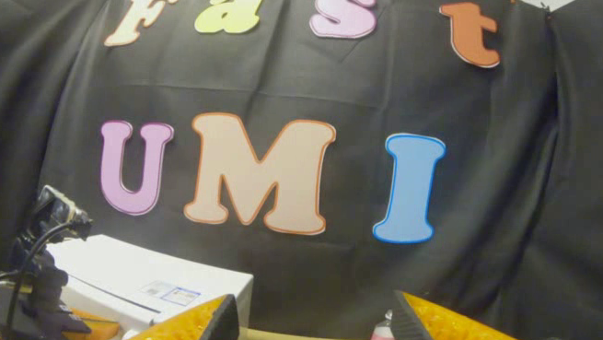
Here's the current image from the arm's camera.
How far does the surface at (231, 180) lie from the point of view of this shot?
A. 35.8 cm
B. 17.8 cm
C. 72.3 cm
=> C.
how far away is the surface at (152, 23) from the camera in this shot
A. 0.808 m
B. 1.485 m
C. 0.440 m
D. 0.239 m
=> A.
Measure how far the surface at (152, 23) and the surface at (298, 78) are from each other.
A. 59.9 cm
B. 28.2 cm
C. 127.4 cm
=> A.
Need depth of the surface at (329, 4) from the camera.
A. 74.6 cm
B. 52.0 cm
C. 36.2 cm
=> A.
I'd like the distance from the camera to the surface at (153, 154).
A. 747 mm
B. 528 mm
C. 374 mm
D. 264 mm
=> A.
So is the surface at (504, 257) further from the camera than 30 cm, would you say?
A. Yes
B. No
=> A.
